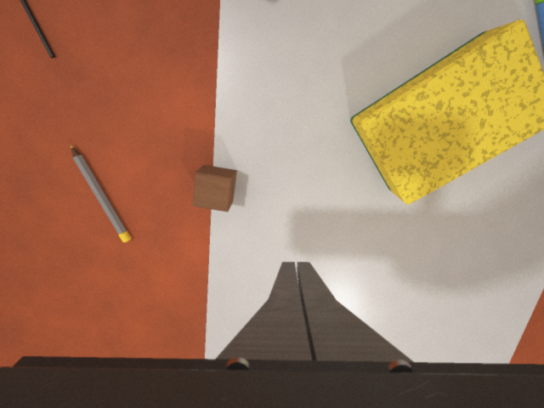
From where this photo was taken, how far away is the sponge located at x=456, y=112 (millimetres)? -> 184 millimetres
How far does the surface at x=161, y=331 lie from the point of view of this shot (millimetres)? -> 292 millimetres
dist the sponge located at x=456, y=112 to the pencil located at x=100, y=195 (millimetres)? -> 259 millimetres
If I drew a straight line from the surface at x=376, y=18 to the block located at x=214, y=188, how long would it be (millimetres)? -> 156 millimetres
